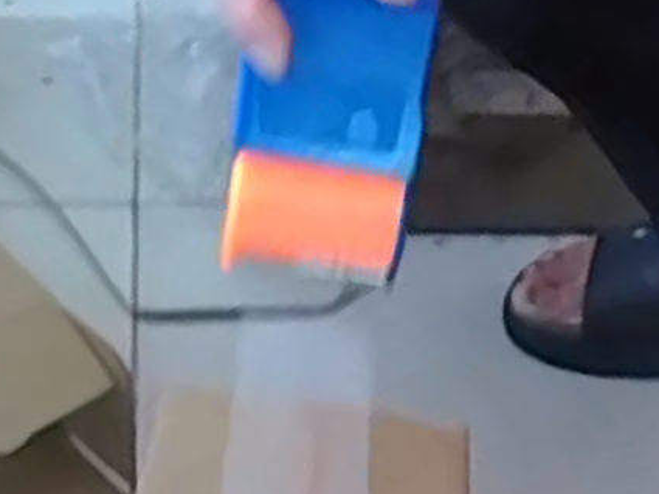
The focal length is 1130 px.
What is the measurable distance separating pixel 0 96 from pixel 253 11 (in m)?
0.567

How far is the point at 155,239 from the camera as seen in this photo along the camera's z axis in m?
0.760

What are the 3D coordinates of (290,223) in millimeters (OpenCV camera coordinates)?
(-13, -8, 376)

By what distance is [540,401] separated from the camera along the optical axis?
763 mm

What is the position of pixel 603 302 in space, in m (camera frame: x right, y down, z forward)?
(0.161, 0.034, 0.695)

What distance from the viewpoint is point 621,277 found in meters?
0.700

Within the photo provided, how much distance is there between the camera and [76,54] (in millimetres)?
913

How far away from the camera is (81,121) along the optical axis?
33.95 inches

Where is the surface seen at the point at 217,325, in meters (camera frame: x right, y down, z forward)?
(-0.072, 0.050, 0.718)

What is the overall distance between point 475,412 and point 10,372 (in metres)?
0.349

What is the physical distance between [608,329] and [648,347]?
31 mm

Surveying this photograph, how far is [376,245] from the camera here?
38.1 centimetres

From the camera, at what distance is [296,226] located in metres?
0.376

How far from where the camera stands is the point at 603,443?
75.0cm

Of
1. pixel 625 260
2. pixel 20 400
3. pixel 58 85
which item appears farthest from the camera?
pixel 58 85

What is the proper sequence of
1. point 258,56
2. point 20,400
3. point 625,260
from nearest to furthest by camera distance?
point 258,56 < point 20,400 < point 625,260

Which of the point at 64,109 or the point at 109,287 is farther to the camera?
the point at 64,109

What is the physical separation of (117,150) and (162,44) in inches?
4.62

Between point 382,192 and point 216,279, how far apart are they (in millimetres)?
362

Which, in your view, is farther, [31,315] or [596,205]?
[596,205]

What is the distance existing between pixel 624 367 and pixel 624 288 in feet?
0.184

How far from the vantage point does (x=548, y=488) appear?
73.4cm

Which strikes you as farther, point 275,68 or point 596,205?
point 596,205
